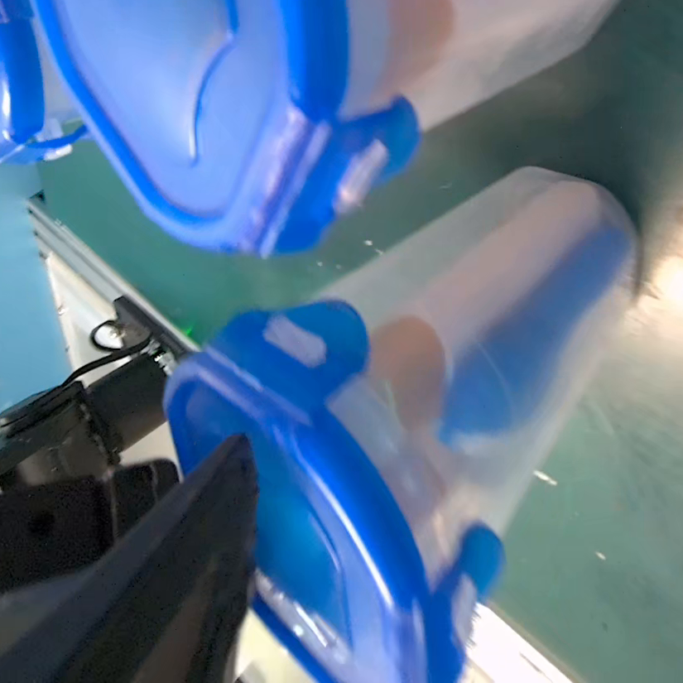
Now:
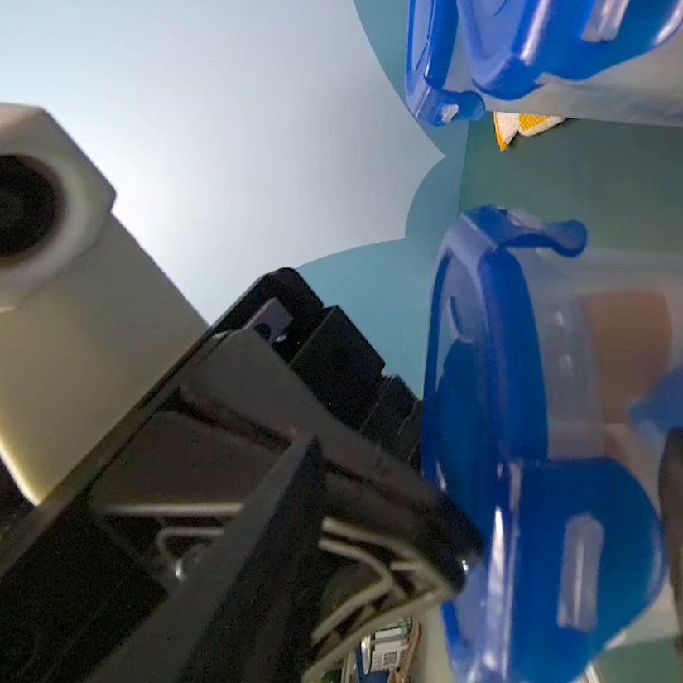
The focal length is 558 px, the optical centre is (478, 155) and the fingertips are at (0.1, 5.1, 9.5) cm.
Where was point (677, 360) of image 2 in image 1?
[452, 368]
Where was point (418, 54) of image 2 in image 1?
out of view
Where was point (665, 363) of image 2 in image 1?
[444, 376]
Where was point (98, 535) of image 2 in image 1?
out of view
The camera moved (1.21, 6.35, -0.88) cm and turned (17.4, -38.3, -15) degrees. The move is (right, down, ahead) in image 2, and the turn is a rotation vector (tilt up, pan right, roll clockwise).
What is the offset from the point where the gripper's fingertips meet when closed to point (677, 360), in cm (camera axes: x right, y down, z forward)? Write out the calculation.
Same point in image 1: (452, 368)
Lens distortion: small
Corrected for the turn = (452, 368) rotated by (-17.4, 38.3, 15) degrees = (799, 715)
Disparity in y = 715 - 360 = 355 px
Pixels from centre = 715 - 155 = 560 px
Depth = (focal length · move down - pixels from centre · move ahead) / disparity = (558 · 6.35 - 560 · (-0.88)) / 355 = (3543.3 - (-492.8)) / 355 = 4036.1 / 355 = 11.4 cm
Right of the camera ≈ 4.1 cm
Down from the camera ≈ 3.9 cm
From the fingertips = (right, down, depth) - fingertips = (4.1, 3.9, 11.4) - (0.1, 5.1, 9.5) = (4.0, -1.2, 1.9) cm
Between the fingers? no
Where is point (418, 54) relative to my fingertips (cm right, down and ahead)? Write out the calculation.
Same point in image 1: out of view, so can't triangulate
Depth by eye ≈ 22.5 cm
Right of the camera ≈ -2.4 cm
Down from the camera ≈ -3.8 cm
From the fingertips = (right, down, depth) - fingertips = (-2.4, -3.8, 22.5) - (0.1, 5.1, 9.5) = (-2.5, -8.9, 13.0) cm
Between the fingers? no
